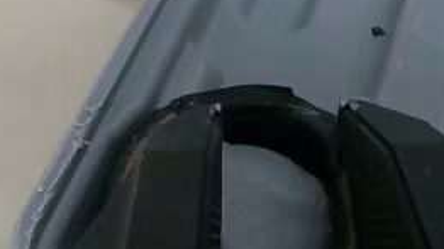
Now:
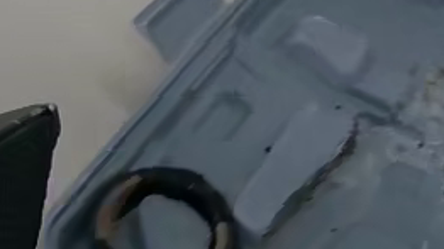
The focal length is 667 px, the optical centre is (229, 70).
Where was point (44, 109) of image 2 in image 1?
on the gripper
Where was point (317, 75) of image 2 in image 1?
out of view
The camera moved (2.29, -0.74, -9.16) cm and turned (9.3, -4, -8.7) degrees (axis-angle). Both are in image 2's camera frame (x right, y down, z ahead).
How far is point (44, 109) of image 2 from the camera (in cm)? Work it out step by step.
In image 1: it moves with the camera, so can't triangulate
Depth ≈ 9.8 cm
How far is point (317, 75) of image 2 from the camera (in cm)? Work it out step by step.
In image 1: out of view, so can't triangulate
Depth ≈ 23.7 cm
